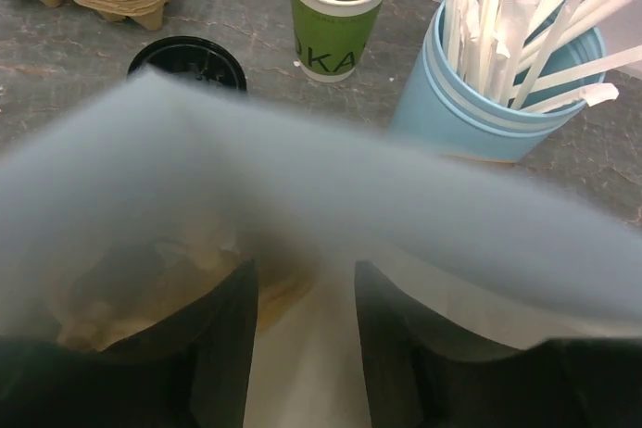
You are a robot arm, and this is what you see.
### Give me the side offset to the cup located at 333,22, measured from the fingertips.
Right 2.0cm

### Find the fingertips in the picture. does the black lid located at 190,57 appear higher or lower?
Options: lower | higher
higher

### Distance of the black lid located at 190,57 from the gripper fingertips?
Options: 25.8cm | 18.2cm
25.8cm

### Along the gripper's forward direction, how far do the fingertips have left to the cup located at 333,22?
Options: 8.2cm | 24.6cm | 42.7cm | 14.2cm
24.6cm

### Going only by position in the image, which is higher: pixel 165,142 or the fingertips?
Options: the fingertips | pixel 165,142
pixel 165,142

